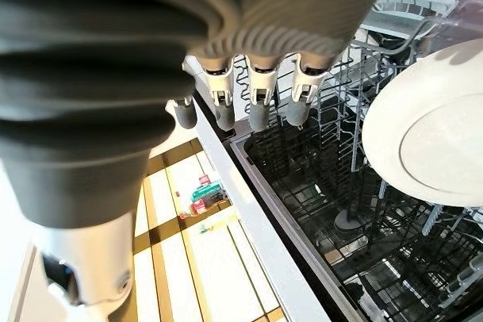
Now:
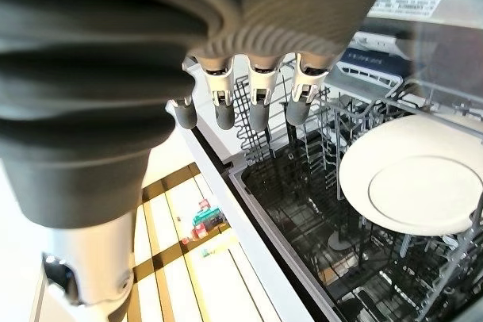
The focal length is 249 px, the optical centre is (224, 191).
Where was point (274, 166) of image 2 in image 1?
[280, 135]
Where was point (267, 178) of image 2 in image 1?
[272, 149]
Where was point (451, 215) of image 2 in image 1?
out of view
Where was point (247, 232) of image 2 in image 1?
[247, 200]
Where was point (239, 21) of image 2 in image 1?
on the gripper
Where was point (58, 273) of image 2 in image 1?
on the gripper
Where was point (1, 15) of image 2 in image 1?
on the gripper
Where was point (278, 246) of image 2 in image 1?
[280, 218]
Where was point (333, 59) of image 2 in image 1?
on the gripper
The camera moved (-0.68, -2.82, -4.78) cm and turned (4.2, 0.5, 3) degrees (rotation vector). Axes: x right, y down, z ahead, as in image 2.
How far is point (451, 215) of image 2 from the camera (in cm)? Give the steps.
Same point in image 1: out of view, so can't triangulate
Estimated depth ≈ 22.9 cm
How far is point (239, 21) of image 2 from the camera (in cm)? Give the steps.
Same point in image 1: it moves with the camera, so can't triangulate
Estimated depth ≈ 6.4 cm
